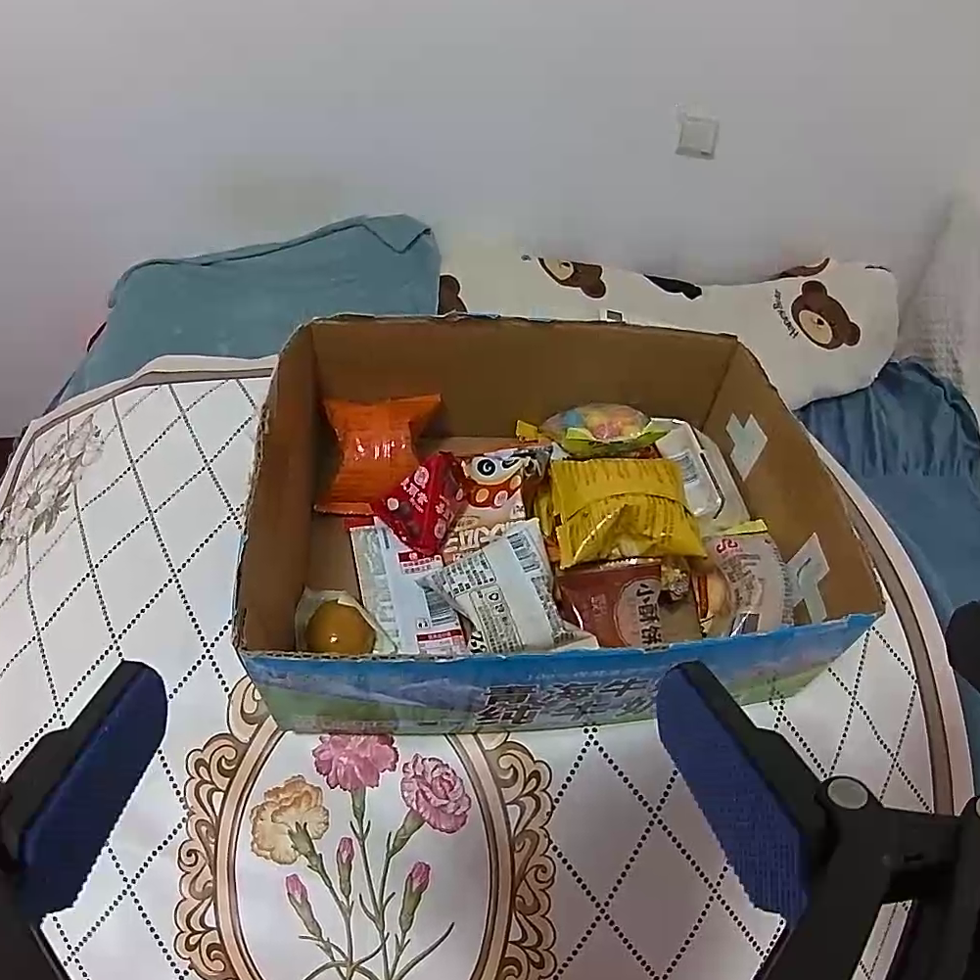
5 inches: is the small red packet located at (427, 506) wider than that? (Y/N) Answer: N
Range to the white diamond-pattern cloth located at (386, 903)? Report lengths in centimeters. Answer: 25 centimeters
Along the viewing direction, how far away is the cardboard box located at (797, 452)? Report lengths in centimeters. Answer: 31 centimeters
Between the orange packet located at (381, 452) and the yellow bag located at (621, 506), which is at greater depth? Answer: the orange packet
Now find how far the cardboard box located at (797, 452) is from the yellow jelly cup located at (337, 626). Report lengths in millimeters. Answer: 290 millimeters
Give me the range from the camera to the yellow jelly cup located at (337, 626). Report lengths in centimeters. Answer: 30 centimeters
